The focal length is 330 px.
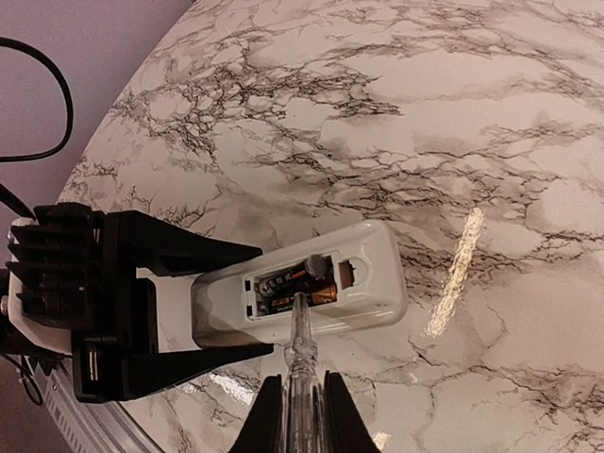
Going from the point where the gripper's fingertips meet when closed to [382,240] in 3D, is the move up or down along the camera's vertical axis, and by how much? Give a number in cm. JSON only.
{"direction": "up", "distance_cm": 4.4}

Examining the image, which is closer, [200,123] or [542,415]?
[542,415]

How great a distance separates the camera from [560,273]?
175 millimetres

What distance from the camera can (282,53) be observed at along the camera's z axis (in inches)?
14.89

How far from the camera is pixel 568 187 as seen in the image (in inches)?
7.50

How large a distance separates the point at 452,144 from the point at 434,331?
0.494 feet

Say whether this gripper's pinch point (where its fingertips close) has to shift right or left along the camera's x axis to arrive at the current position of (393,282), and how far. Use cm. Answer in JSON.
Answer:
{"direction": "right", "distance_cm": 3.8}

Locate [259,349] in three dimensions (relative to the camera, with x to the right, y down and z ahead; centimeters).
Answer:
(-1.8, 6.4, 15.7)

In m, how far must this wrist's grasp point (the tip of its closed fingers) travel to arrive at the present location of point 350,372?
0.136

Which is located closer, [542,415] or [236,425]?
[542,415]

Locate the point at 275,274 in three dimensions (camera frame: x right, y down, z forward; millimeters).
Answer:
(-10, 25, 161)

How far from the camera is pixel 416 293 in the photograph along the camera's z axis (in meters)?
0.216

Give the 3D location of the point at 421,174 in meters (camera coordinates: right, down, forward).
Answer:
(0.102, -0.040, 0.247)

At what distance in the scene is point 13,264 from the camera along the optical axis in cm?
6.2

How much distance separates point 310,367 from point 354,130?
23.7 cm

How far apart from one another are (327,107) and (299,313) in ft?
0.789

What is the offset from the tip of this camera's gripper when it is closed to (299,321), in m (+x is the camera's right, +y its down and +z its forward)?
(0.000, -0.013, 0.030)

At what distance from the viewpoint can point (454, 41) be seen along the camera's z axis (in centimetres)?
28.2

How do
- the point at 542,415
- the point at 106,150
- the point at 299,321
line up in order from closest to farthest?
the point at 299,321 < the point at 542,415 < the point at 106,150

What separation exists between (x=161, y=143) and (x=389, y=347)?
36.9 centimetres

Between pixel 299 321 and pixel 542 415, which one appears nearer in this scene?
pixel 299 321

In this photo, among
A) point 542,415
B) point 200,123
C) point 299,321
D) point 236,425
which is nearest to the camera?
point 299,321

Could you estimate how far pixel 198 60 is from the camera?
460 millimetres

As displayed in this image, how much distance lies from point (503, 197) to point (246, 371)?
0.243 meters

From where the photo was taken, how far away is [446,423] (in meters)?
0.173

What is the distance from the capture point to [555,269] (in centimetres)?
17.8

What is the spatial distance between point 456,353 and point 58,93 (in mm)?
735
